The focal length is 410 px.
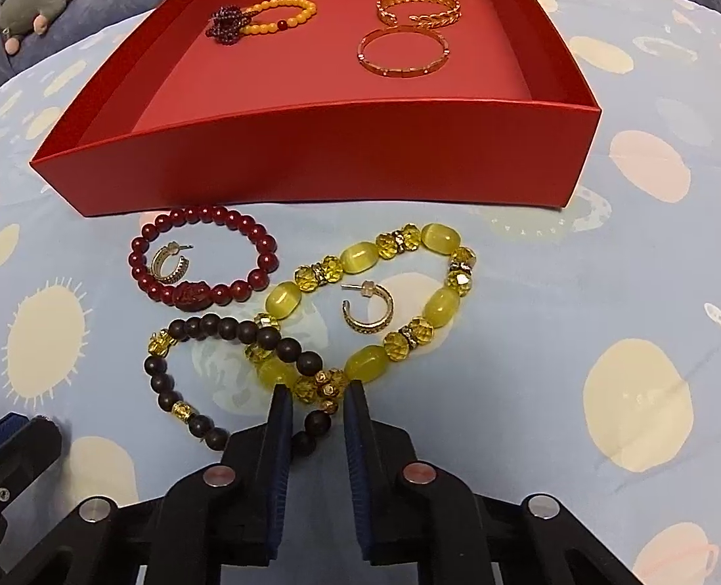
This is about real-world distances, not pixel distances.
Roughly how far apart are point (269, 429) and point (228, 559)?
1.44 inches

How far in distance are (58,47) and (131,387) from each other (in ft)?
3.475

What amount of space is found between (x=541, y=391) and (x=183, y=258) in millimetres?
144

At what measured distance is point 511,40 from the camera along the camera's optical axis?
20.0cm

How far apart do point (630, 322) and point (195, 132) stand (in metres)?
0.169

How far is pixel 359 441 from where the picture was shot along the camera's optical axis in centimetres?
9.1

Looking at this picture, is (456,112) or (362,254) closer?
(456,112)

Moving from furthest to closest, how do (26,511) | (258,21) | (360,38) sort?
1. (258,21)
2. (360,38)
3. (26,511)

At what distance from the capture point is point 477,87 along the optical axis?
0.186 m

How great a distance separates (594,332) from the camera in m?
0.124

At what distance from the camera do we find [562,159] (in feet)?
0.401

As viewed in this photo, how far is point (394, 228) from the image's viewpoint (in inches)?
6.01

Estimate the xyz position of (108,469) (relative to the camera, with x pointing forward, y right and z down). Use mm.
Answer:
(122, -94, 67)

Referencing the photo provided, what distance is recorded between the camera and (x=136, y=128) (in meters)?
0.214

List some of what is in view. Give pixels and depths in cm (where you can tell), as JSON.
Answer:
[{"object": "yellow bead bracelet", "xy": [382, 309]}, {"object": "red box", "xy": [335, 152], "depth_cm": 13.5}, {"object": "red bead bracelet", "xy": [202, 264]}, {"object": "dark brown bead bracelet", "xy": [211, 374]}, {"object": "hoop earring", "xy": [169, 264]}]

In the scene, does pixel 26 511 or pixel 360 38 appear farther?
pixel 360 38

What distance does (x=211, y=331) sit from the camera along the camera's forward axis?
0.464 ft

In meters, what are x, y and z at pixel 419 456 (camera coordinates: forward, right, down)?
(0.115, 0.019, 0.049)
